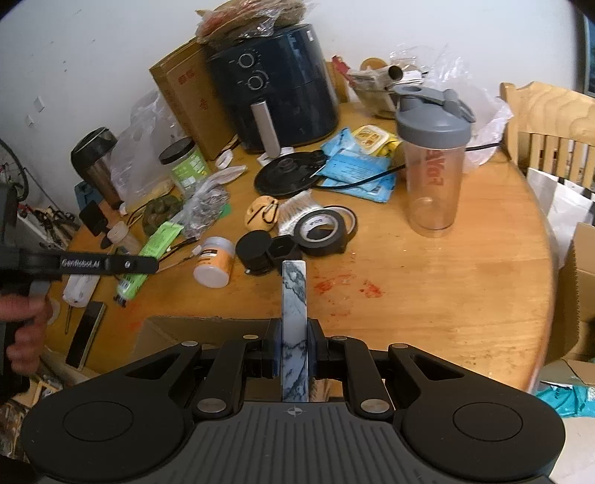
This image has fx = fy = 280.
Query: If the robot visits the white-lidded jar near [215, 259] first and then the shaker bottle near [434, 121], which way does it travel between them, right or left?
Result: right
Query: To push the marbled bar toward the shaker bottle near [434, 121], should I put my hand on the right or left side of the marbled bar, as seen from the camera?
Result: left
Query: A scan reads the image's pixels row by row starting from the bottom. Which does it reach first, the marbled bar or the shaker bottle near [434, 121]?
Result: the marbled bar
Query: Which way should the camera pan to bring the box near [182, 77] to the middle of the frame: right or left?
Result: left
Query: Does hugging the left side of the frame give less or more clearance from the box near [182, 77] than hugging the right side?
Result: less
